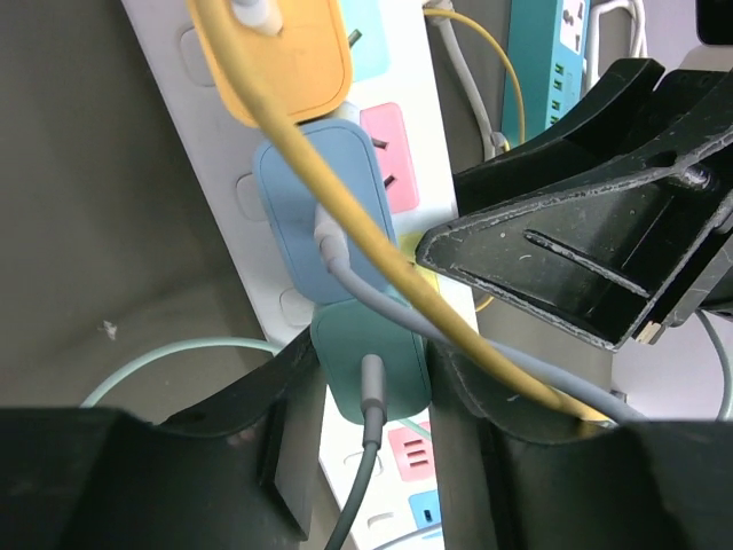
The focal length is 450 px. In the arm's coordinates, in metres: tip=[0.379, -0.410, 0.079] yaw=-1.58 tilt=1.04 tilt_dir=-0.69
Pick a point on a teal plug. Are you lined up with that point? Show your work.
Teal plug: pixel (356, 345)
Spot straight below the gripper: (276, 309)
Offset right in the picture ≈ -0.025 m (measured in the arm's xy plane; from this camera angle, the point appears right of the landing spot)
Offset up in the picture ≈ 0.005 m (measured in the arm's xy plane; from this camera angle, the point appears below the landing spot)
Picture right, in the arm's axes = (cos(yaw), sin(yaw)) = (cos(-1.58), sin(-1.58)) = (-0.009, -1.000)
Picture up, in the arm's axes = (-sin(yaw), cos(yaw)) = (1.000, -0.009)
Move = offset right · picture right + offset up · picture up = -0.025 · (-0.009, -1.000) + 0.005 · (1.000, -0.009) = (0.005, 0.025) m
Target = tip + move = (0.379, -0.410) + (0.005, 0.025) = (0.384, -0.385) m
Distance to move = √(0.005² + 0.025²) = 0.025 m
Lined up (within 0.02 m)? 0.025 ≥ 0.02, so no
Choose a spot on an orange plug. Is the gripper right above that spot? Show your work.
Orange plug: pixel (292, 59)
Spot straight below the gripper: (276, 309)
Offset right in the picture ≈ -0.047 m (measured in the arm's xy plane; from this camera angle, the point appears right of the landing spot)
Offset up in the picture ≈ 0.072 m
Picture right, in the arm's axes = (cos(yaw), sin(yaw)) = (cos(-1.58), sin(-1.58)) = (-0.009, -1.000)
Picture up, in the arm's axes = (-sin(yaw), cos(yaw)) = (1.000, -0.009)
Move = offset right · picture right + offset up · picture up = -0.047 · (-0.009, -1.000) + 0.072 · (1.000, -0.009) = (0.072, 0.046) m
Target = tip + move = (0.379, -0.410) + (0.072, 0.046) = (0.451, -0.364) m
Distance to move = √(0.072² + 0.046²) = 0.085 m
Lined up (within 0.02 m)? 0.085 ≥ 0.02, so no
